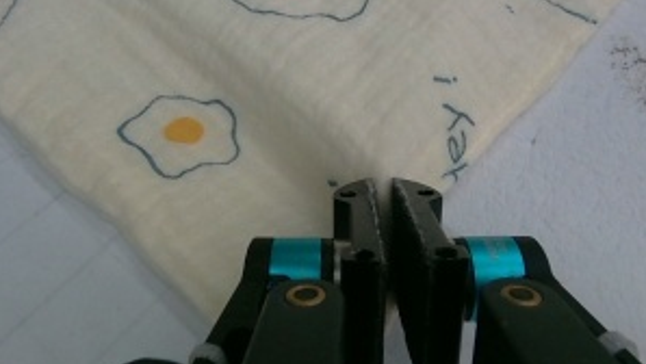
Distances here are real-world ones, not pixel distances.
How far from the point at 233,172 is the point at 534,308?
0.270 ft

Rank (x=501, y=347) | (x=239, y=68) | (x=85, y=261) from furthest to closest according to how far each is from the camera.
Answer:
1. (x=239, y=68)
2. (x=85, y=261)
3. (x=501, y=347)

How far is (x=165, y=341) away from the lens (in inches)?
4.10

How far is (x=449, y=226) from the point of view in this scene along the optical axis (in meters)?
0.116

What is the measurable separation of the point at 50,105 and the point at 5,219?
35 millimetres

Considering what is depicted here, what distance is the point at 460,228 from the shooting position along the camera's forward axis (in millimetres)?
117

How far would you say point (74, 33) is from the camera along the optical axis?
0.145 meters

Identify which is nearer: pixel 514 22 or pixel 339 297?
pixel 339 297

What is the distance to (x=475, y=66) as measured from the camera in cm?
14.0

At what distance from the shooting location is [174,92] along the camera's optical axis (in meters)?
0.136

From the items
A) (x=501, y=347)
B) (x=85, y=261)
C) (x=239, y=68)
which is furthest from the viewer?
(x=239, y=68)

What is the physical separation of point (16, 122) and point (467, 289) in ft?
0.411

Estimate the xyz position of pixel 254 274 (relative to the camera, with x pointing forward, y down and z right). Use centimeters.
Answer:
(8.1, 1.6, -1.2)

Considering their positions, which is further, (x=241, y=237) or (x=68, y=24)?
(x=68, y=24)

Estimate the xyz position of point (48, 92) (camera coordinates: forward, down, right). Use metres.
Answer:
(0.135, -0.025, -0.077)

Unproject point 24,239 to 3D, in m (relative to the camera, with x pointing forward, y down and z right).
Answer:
(0.115, 0.014, -0.073)

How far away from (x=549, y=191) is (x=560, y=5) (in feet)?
0.227

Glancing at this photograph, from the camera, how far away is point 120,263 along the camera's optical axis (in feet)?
0.369

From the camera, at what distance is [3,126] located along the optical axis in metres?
0.130

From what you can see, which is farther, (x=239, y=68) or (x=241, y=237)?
(x=239, y=68)

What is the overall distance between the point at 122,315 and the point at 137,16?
3.63 inches

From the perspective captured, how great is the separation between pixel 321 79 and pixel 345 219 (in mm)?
57

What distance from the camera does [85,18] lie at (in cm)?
14.8
